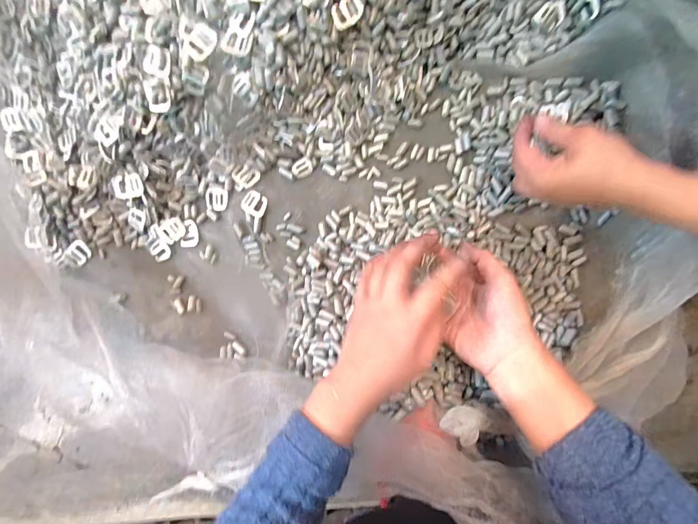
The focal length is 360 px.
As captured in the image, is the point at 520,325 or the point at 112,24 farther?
the point at 112,24

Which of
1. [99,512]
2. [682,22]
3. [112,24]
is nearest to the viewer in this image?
[682,22]

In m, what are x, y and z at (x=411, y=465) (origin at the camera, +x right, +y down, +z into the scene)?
(0.062, 0.200, 0.357)

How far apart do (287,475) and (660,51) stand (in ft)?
1.864

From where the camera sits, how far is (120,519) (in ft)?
1.585

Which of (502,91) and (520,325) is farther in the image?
(502,91)

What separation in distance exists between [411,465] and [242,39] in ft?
1.533

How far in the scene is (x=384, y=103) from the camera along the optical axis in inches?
17.40

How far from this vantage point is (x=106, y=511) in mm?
480

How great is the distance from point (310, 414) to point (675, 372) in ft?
1.262

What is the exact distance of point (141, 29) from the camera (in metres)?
0.397

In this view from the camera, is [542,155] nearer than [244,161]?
Yes

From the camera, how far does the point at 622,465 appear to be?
254 mm

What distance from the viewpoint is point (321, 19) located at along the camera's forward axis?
384 millimetres

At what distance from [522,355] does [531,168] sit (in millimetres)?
170

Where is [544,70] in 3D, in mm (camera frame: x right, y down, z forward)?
(232, -227, 431)

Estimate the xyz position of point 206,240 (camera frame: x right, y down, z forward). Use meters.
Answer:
(-0.189, -0.029, 0.483)

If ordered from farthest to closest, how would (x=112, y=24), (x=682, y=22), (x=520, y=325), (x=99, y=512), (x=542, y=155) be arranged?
(x=99, y=512), (x=112, y=24), (x=682, y=22), (x=542, y=155), (x=520, y=325)

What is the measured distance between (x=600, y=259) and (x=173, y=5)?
0.556 meters

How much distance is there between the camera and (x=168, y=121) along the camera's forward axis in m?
0.431

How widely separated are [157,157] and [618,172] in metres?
0.501

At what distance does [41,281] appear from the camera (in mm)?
409

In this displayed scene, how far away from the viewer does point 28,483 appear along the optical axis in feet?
1.607
